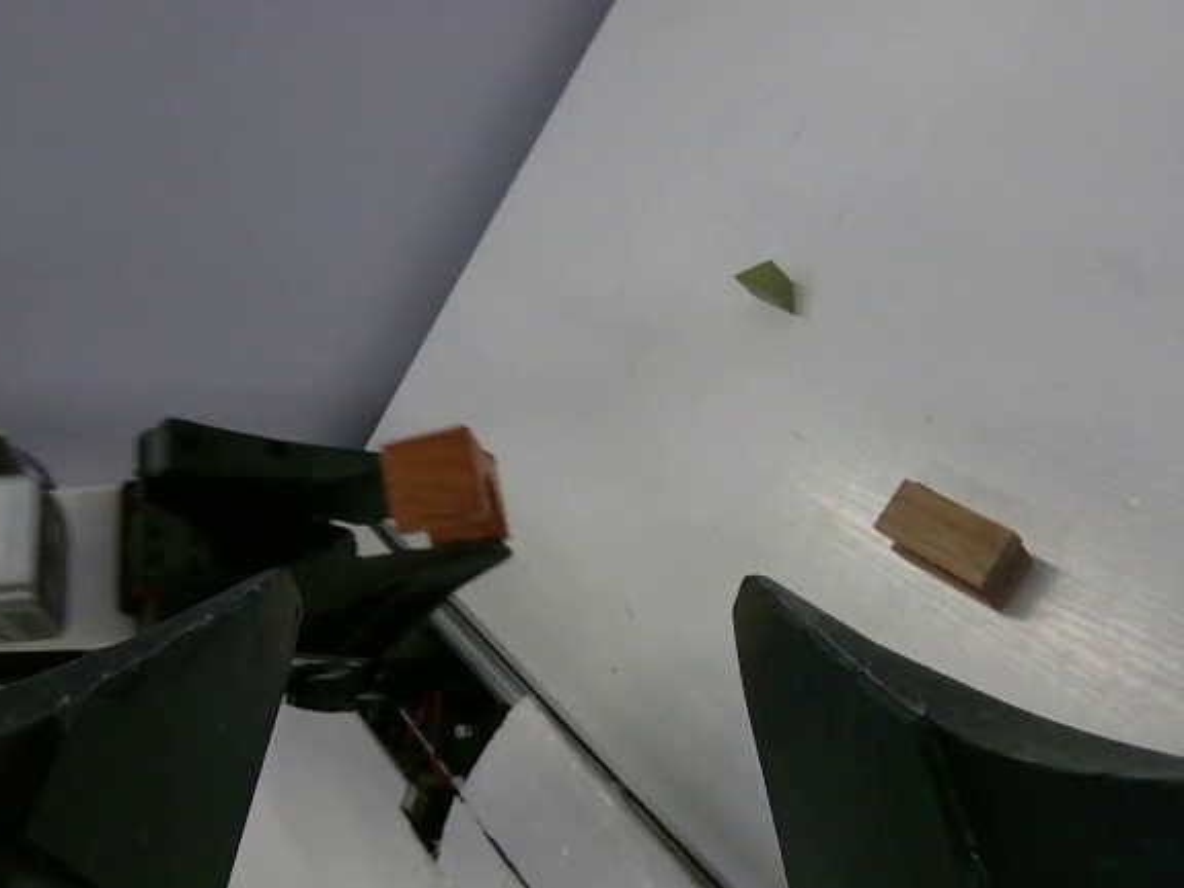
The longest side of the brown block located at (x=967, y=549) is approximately 7 cm.
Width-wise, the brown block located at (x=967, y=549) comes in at 3 cm.
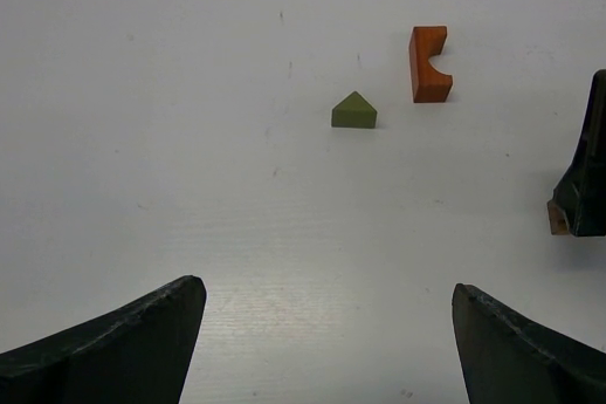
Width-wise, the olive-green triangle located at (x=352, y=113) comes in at 4 cm.
